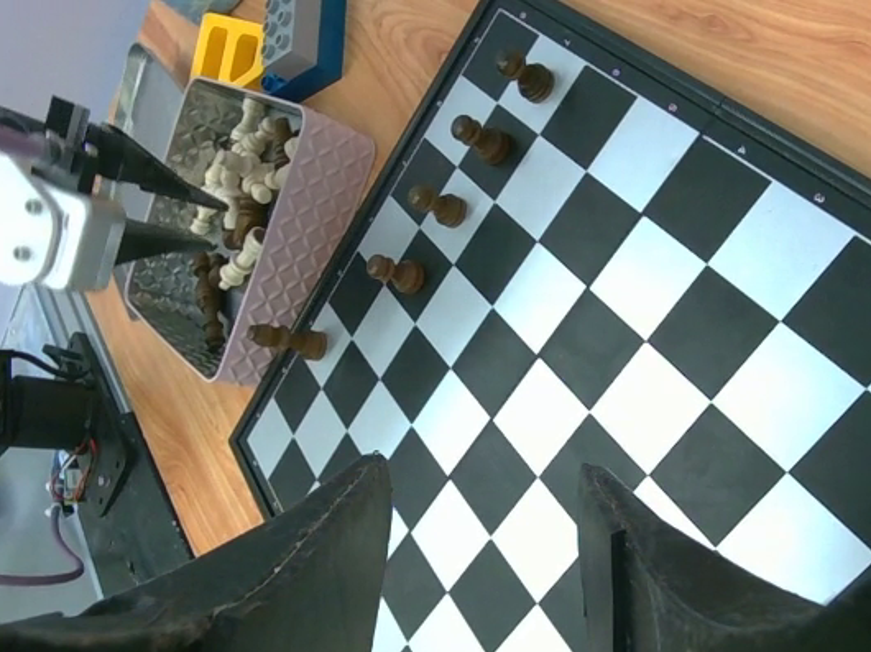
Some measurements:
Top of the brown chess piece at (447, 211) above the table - 5 cm
